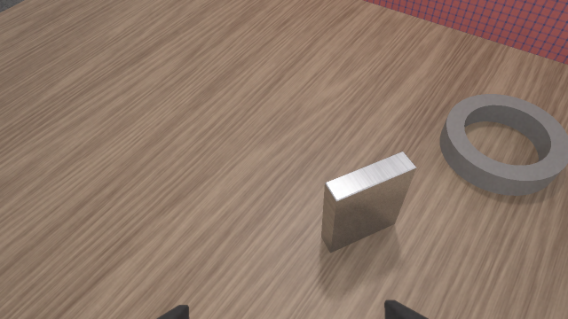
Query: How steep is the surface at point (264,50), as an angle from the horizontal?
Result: 0°
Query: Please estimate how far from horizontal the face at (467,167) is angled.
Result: 90°
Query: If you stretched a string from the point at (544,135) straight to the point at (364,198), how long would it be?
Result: 22.0 centimeters
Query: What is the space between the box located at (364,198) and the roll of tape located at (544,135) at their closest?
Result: 8.4 centimeters
